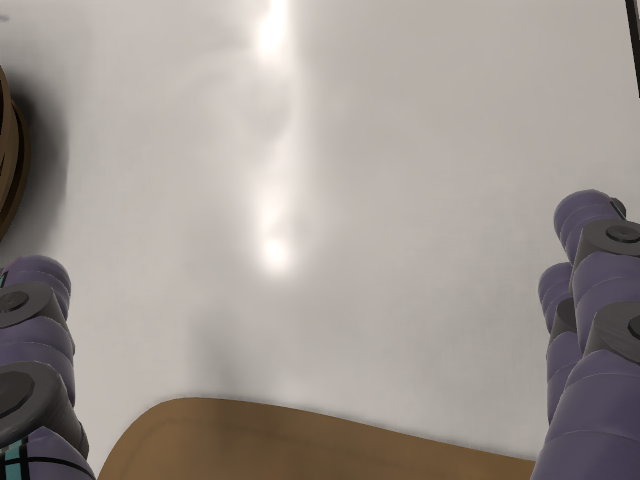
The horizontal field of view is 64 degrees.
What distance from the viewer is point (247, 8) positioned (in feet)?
0.470

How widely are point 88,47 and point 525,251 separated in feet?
0.454

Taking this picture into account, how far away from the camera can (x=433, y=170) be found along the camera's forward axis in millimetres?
123

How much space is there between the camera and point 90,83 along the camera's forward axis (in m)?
0.153

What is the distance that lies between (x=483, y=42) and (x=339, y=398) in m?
0.093

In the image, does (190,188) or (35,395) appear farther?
(190,188)

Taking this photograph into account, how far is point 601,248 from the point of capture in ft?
0.234

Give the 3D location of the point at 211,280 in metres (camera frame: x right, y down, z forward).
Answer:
(-0.028, 0.011, 0.133)

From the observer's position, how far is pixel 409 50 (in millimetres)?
130

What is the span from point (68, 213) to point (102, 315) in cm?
3.2

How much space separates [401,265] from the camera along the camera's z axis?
12.2 cm

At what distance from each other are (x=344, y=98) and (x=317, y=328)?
59 mm

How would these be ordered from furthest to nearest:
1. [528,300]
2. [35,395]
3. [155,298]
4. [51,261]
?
[155,298]
[528,300]
[51,261]
[35,395]

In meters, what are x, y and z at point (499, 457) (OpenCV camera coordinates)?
(0.038, 0.046, 0.109)

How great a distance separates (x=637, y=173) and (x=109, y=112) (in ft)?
0.456

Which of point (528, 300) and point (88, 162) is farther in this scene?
point (88, 162)

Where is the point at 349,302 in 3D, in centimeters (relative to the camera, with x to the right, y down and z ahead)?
(0.7, 1.5, 12.4)

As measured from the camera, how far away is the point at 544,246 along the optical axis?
0.114 m

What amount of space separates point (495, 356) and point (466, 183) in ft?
0.132

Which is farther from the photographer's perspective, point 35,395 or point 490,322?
point 490,322

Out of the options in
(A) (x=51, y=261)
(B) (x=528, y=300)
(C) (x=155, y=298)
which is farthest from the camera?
(C) (x=155, y=298)

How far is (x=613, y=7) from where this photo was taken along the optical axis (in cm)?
11.9

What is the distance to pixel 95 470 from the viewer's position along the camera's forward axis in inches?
5.25
